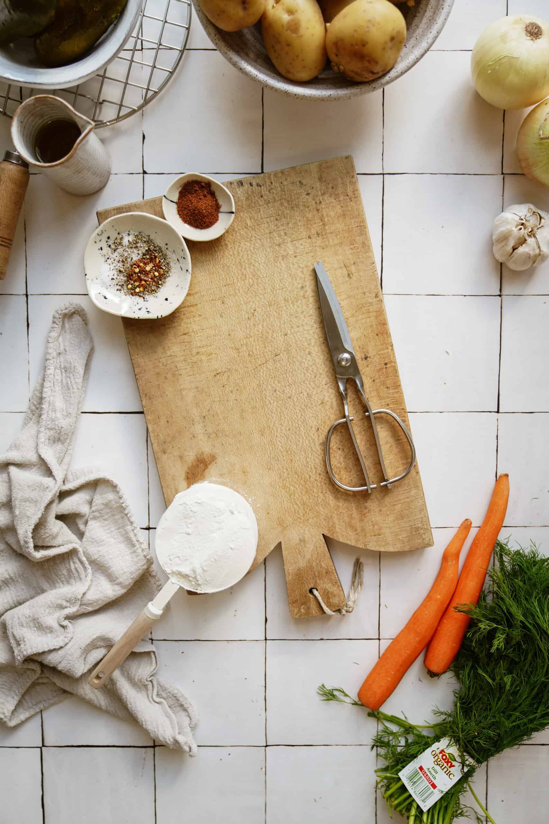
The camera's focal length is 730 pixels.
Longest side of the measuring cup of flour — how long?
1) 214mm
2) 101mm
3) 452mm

1

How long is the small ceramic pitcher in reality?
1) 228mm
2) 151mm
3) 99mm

3

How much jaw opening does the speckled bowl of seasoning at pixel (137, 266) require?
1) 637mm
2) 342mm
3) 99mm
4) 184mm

3

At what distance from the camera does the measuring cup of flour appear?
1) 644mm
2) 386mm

1

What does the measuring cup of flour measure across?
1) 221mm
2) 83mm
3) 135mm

2

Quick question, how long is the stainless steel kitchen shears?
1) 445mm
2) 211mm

2

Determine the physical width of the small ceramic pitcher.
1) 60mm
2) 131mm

1

